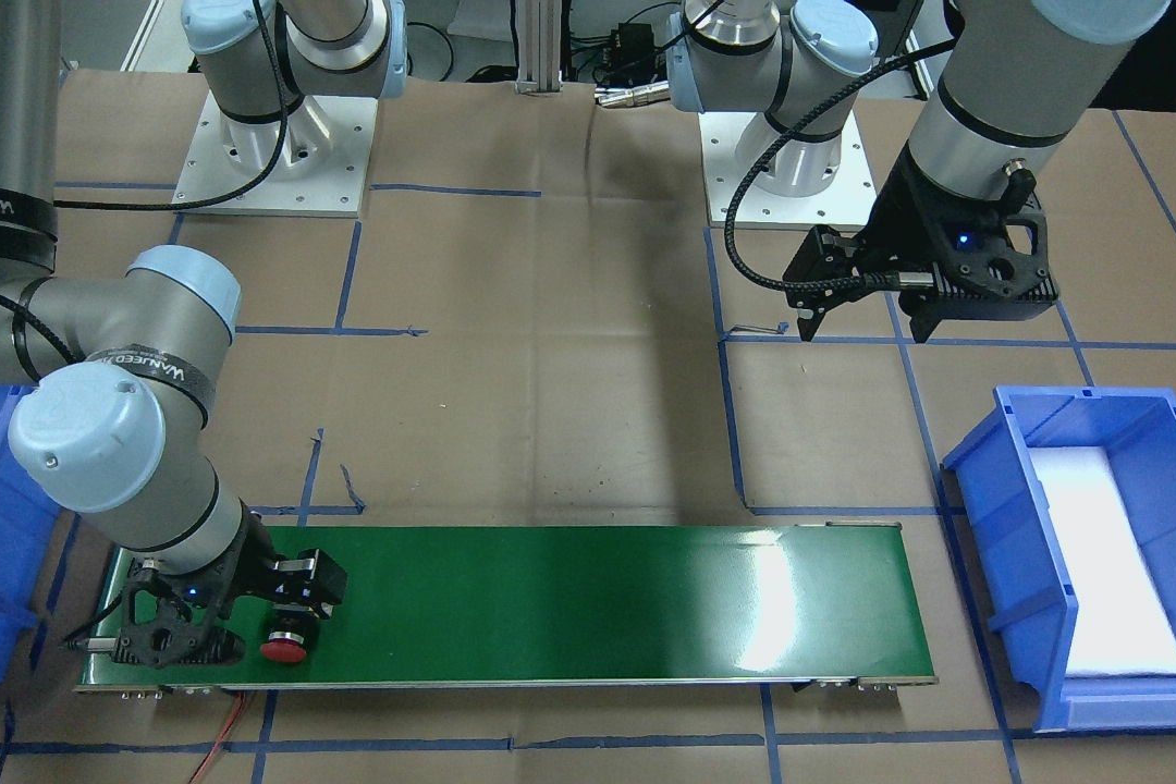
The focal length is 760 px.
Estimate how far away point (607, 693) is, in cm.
76.3
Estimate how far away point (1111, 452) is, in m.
0.879
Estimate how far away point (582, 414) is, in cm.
91.6
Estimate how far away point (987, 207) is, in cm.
43.0
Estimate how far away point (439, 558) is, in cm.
75.2
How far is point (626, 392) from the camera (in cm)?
93.8
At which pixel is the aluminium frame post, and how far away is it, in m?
(540, 22), 1.089 m
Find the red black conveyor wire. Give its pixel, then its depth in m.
(239, 698), 0.734 m
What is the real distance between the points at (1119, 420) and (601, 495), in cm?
58.5
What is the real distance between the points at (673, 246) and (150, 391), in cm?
73.2
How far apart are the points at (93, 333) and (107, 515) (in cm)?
12.4
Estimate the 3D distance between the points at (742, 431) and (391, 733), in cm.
50.4
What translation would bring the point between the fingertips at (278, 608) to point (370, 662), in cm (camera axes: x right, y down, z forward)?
8.1, 5.3, 0.9
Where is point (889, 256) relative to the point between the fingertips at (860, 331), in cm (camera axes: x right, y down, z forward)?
-1.3, -4.2, -9.1
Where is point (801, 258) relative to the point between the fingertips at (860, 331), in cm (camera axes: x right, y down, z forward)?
-6.5, -4.5, -6.6
